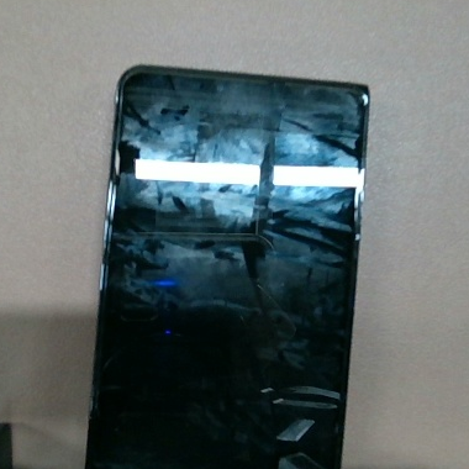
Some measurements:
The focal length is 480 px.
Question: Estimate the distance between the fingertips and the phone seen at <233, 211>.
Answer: The gap is 8.4 centimeters.

